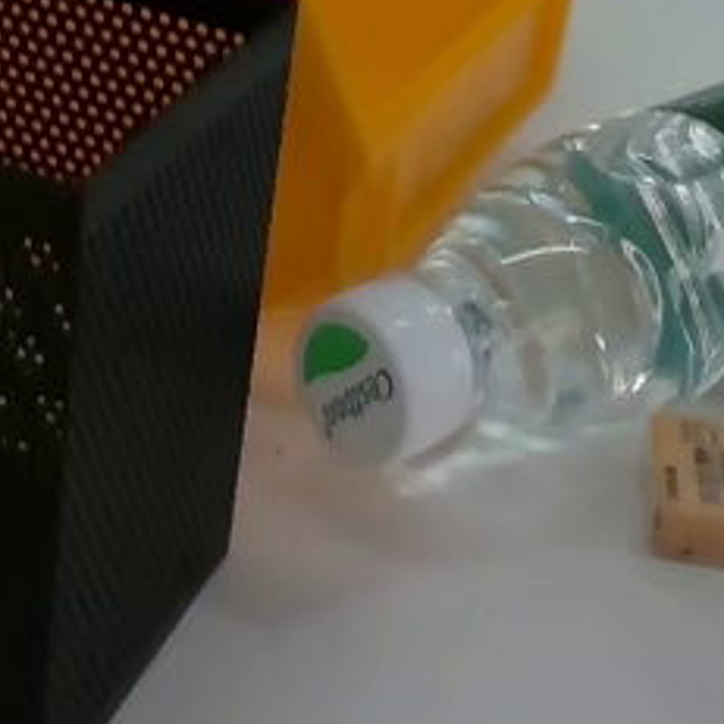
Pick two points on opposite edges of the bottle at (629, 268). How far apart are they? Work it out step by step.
Physical size ≈ 5.9 cm
Opposite edges: (578, 129), (677, 399)
Size in pixels = √((677 − 578)² + (399 − 129)²) = 288 px
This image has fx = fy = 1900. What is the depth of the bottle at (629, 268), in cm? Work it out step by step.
Distance from the camera = focal length × physical size / size in pixels = 1900 × 5.9 / 288 = 38.9 cm
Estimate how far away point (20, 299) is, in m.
0.242
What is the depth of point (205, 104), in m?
0.263
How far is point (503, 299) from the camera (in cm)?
35.4
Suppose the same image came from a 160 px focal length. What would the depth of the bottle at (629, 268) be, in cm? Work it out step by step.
Distance from the camera = focal length × physical size / size in pixels = 160 × 5.9 / 288 = 3.3 cm
